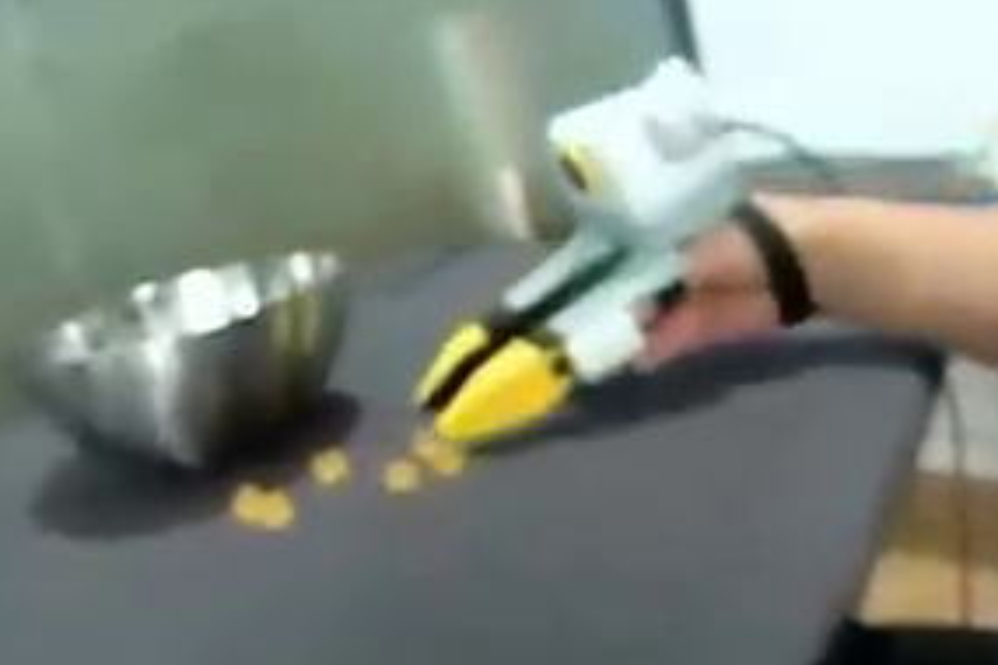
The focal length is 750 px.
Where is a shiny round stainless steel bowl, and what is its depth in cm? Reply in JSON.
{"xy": [194, 369], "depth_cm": 32.7}
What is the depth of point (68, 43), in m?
0.645
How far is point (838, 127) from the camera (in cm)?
127.8
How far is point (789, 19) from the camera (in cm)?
123.8
